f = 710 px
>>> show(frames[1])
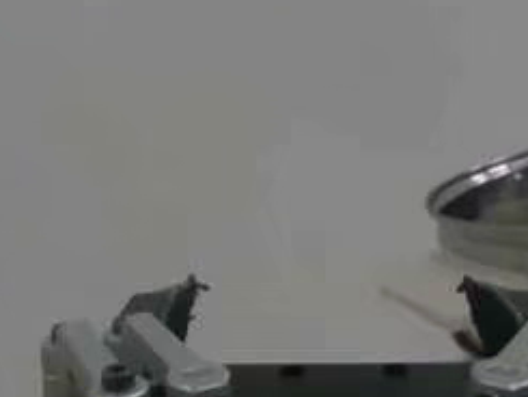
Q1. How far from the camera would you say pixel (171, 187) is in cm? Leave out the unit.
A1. 68

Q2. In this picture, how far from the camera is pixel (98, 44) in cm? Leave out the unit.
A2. 65

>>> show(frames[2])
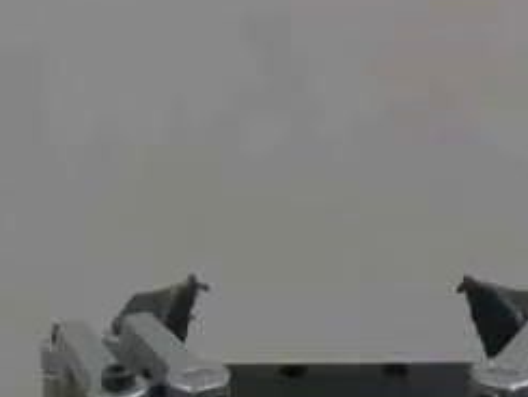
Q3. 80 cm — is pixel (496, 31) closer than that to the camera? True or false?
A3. True.

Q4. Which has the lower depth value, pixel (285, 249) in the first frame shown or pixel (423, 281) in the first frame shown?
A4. pixel (423, 281) in the first frame shown

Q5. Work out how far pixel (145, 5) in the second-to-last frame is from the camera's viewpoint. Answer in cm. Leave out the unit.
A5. 65

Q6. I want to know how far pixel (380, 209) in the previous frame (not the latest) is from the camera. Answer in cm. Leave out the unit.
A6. 70

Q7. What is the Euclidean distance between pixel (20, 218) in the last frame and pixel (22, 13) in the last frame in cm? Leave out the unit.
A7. 13

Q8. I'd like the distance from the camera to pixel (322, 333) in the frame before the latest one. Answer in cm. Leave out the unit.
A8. 72

